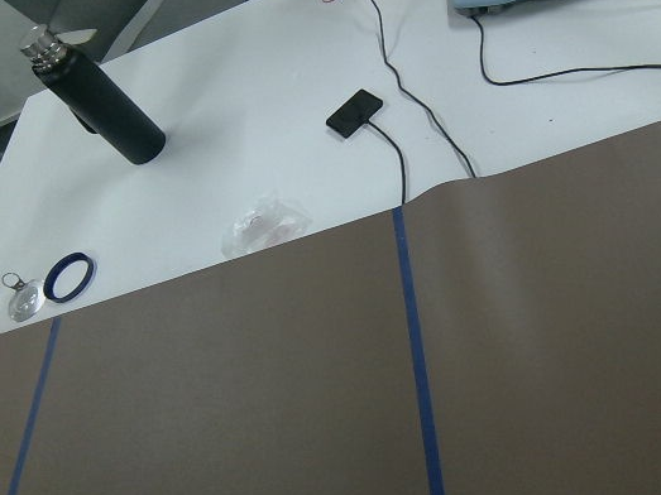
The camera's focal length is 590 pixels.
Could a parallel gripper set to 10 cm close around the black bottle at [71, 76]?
Yes
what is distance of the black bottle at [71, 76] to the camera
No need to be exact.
Roughly 82 cm
